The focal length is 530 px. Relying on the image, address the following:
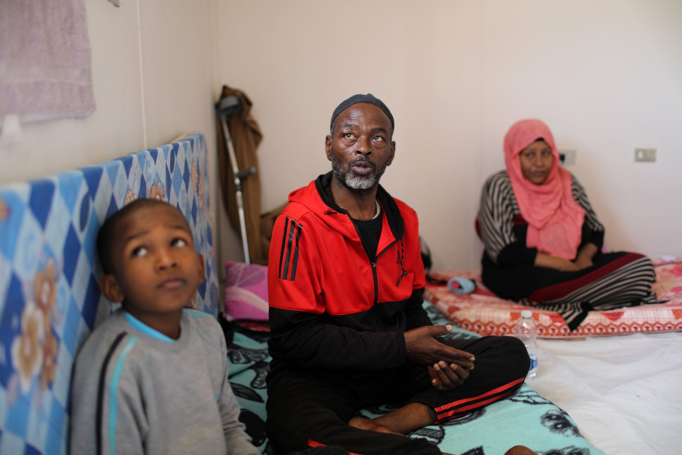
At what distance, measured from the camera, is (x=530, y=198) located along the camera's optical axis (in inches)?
125

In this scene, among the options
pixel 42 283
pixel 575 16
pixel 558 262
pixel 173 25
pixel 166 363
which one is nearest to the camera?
pixel 42 283

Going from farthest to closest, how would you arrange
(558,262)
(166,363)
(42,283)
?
(558,262), (166,363), (42,283)

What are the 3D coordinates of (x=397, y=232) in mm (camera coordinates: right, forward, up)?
(191, 1805, -18)

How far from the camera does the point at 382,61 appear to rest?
135 inches

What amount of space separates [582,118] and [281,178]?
2088 mm

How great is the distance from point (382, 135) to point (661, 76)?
9.30 feet

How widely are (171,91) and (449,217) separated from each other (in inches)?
85.5

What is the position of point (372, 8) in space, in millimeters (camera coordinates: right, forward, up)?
(200, 3395, 1406)

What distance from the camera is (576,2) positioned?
3496mm

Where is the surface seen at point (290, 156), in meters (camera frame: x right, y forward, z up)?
(-0.33, 3.47, 0.47)

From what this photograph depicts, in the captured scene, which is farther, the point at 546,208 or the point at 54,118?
the point at 546,208

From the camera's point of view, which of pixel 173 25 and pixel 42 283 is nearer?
pixel 42 283

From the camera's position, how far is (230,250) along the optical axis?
3488 millimetres

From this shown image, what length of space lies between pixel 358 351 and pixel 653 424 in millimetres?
1068

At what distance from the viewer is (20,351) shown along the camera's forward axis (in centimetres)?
78

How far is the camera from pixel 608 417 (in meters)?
1.79

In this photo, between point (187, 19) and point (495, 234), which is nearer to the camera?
point (187, 19)

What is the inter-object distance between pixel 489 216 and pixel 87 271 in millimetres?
2519

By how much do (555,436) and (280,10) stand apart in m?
2.85

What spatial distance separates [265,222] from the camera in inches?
129

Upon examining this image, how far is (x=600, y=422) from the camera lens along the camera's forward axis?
5.79ft

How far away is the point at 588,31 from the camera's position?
11.6 feet
